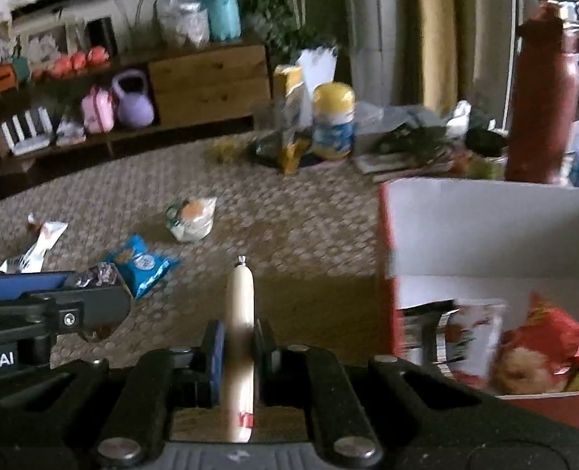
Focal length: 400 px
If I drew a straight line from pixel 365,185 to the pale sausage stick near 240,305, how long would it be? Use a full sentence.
Measured in 3D, the distance from pixel 365,185 to the pale sausage stick near 240,305 is 44.6 cm.
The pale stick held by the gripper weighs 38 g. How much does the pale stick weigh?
The pale stick weighs 38 g.
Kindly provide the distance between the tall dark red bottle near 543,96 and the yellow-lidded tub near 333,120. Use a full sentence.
The distance from the tall dark red bottle near 543,96 to the yellow-lidded tub near 333,120 is 30.5 cm.
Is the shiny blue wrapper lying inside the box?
No, it's on the table.
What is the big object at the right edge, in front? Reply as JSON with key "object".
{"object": "open box"}
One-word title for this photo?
Snacks
